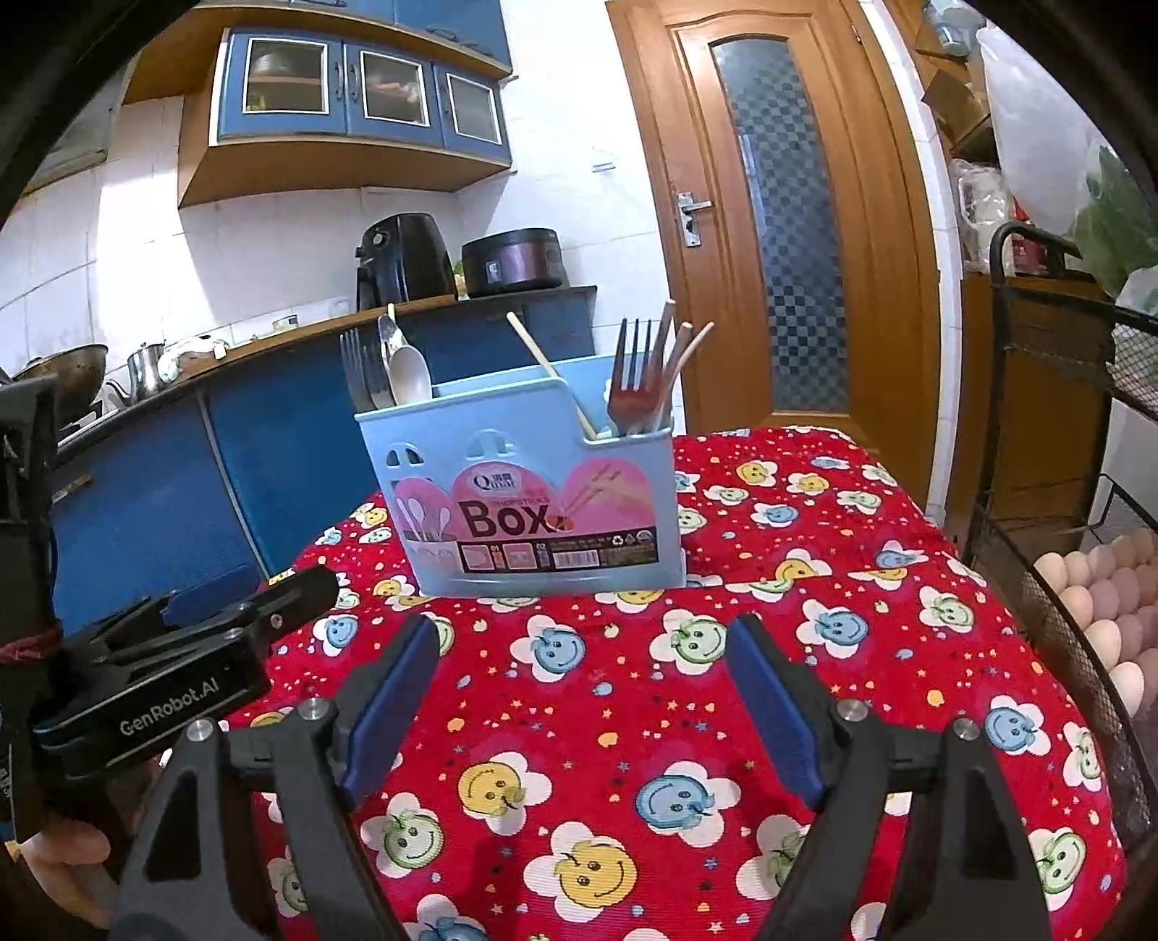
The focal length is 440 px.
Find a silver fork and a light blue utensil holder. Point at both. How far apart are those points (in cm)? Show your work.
Silver fork: at (637, 386), depth: about 20.6 cm
Light blue utensil holder: at (516, 416), depth: about 22.7 cm
Difference across the image: about 6.1 cm
Depth difference = 22.7 - 20.6 = 2.1 cm
Straight-line distance = sqrt(difference across the image^2 + depth difference^2) = sqrt(6.1^2 + 2.1^2) = 6.5 cm
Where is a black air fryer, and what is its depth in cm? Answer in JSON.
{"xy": [404, 256], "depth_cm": 93.0}
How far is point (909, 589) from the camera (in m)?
0.20
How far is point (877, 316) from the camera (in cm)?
102.6
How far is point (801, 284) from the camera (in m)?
1.10
